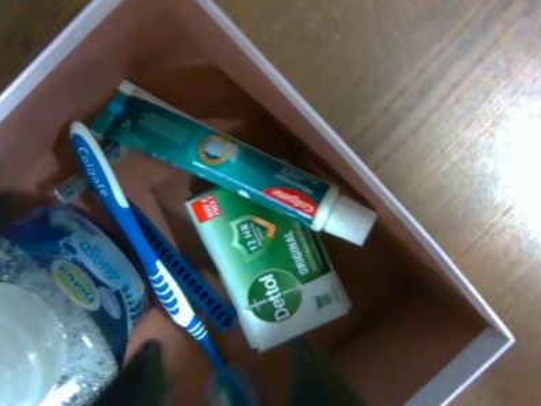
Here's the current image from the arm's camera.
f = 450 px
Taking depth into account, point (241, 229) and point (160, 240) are 2.0 inches apart.
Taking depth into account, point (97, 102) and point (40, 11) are 2.3 inches apart.
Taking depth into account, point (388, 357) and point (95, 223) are 6.4 inches apart.
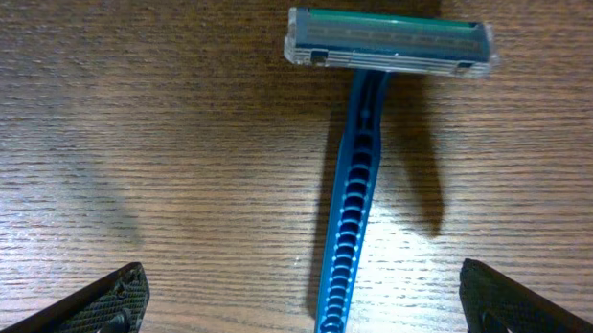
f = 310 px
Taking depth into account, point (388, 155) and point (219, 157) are 2.0 inches apart.
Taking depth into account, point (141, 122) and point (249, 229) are 1.8 inches apart.
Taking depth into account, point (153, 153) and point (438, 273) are 4.2 inches apart.
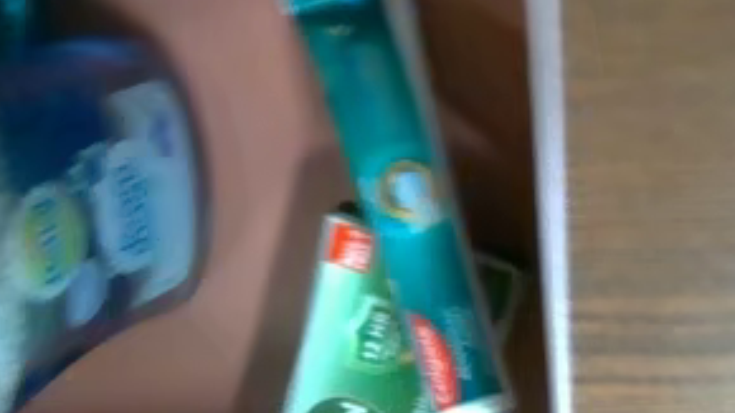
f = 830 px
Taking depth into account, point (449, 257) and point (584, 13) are 3.2 inches apart.
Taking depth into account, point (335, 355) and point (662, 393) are 3.9 inches apart.
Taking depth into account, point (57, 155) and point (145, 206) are 1.3 inches apart.
